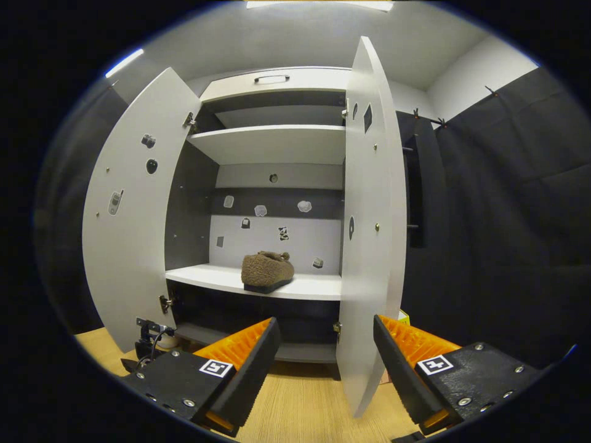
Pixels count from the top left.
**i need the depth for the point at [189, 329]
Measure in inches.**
17.3 inches

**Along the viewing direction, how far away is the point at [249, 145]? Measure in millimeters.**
565 millimeters

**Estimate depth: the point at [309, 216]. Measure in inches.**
27.7 inches

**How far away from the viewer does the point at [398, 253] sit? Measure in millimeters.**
135 millimeters

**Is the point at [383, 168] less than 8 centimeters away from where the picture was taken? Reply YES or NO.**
NO

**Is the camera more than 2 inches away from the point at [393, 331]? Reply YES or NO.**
YES

